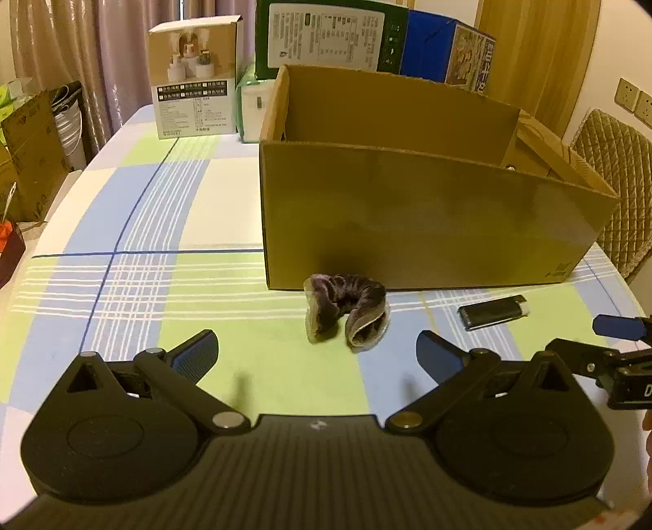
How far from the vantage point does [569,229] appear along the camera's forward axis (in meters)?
0.21

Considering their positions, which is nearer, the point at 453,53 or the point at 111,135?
the point at 453,53

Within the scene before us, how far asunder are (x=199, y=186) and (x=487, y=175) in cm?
30.2

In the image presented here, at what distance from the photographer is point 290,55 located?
13.13 inches

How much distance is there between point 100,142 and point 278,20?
4.615 ft

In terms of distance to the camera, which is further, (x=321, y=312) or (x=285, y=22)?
(x=285, y=22)

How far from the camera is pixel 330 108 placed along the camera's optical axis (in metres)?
0.33

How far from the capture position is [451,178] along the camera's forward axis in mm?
168

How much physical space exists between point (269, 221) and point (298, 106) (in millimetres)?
209

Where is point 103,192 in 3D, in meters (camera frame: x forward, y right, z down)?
(0.317, -0.280, -0.086)

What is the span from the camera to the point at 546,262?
0.24m

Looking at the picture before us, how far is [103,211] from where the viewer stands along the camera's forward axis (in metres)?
0.29

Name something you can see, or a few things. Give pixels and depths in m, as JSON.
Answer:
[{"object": "black lighter", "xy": [493, 312], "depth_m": 0.235}, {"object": "checked table", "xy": [163, 228], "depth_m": 0.283}, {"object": "open box", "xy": [428, 220], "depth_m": 0.193}, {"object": "dark purple scrunchie", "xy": [344, 308], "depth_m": 0.220}]

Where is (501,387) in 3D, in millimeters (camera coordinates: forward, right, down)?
(77, 58, 41)

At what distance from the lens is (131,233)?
274mm

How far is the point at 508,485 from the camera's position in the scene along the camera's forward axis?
0.03 m

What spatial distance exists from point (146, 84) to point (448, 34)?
1.37 m
